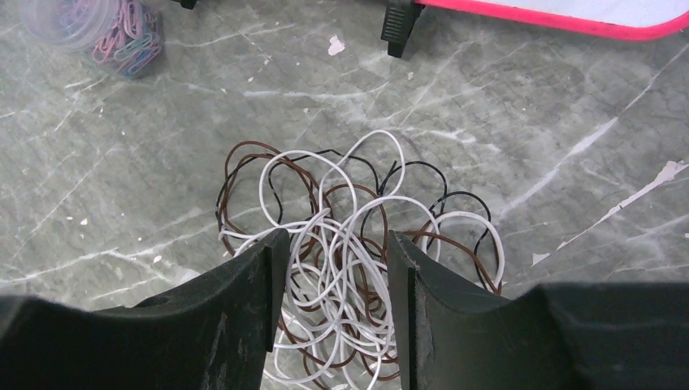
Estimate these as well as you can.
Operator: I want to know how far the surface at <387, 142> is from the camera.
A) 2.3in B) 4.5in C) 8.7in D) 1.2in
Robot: C
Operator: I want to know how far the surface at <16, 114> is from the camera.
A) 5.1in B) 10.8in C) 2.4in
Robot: B
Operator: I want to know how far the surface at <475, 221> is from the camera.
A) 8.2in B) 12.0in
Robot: A
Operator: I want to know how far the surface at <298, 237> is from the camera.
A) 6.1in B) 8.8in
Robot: B
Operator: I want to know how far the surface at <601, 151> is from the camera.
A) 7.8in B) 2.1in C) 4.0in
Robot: A
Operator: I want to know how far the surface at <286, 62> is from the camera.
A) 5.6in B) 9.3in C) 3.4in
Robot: B
